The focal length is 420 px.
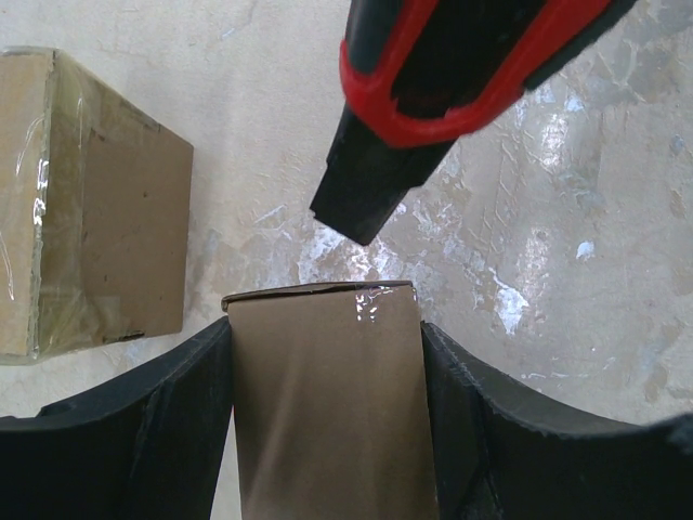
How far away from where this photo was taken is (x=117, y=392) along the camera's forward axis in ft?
0.273

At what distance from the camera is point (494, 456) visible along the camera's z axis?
0.244 feet

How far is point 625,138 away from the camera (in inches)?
8.45

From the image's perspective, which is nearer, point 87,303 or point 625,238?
point 87,303

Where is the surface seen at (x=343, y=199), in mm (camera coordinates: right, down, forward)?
(-2, -12, 81)

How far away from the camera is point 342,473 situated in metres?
0.125

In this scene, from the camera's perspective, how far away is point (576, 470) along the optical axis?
4.9cm

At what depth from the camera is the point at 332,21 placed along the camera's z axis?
242 millimetres

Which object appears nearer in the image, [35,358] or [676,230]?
[35,358]

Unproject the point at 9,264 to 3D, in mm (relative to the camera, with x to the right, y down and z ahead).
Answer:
(-120, 1, 146)

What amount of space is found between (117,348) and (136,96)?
6.04 inches

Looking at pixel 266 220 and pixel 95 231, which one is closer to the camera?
pixel 95 231

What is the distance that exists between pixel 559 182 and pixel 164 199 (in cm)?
20.7

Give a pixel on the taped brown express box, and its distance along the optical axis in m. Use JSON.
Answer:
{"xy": [325, 423], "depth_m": 0.126}

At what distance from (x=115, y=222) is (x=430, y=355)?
14.8 cm

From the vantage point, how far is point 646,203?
21.1 centimetres

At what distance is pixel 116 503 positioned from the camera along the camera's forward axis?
2.67 inches

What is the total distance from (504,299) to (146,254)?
182 millimetres
